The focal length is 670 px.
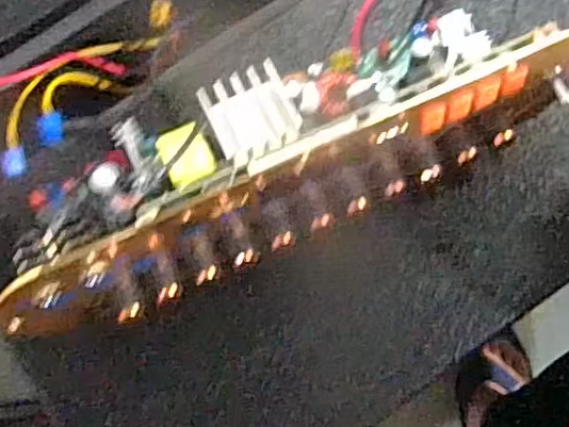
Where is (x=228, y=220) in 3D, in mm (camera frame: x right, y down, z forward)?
(-26, 3, 310)

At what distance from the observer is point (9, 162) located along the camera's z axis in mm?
357

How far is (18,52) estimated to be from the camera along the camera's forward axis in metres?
0.38

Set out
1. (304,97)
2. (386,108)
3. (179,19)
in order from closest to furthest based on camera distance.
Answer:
(386,108) → (304,97) → (179,19)

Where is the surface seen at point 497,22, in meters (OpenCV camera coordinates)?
(0.113, -0.102, 0.358)

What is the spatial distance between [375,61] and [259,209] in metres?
0.10

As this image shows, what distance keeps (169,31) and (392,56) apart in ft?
0.50

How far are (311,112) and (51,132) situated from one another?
0.414 ft

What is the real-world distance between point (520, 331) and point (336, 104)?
65.4 cm

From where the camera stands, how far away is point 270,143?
1.033ft

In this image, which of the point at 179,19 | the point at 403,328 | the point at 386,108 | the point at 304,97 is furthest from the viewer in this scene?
the point at 179,19

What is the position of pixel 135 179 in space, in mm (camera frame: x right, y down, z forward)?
(-68, -16, 307)

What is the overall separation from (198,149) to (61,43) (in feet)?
0.46

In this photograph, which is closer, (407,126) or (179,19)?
(407,126)

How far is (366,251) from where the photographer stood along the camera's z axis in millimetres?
384

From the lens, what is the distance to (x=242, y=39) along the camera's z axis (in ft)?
1.22

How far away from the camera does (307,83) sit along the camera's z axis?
33.8 centimetres

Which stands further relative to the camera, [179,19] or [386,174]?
[179,19]

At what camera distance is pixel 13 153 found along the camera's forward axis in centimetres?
35.9

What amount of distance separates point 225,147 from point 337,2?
4.73 inches

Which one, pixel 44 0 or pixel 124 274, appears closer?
pixel 124 274

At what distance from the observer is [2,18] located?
0.38 meters

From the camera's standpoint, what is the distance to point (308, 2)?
14.80 inches
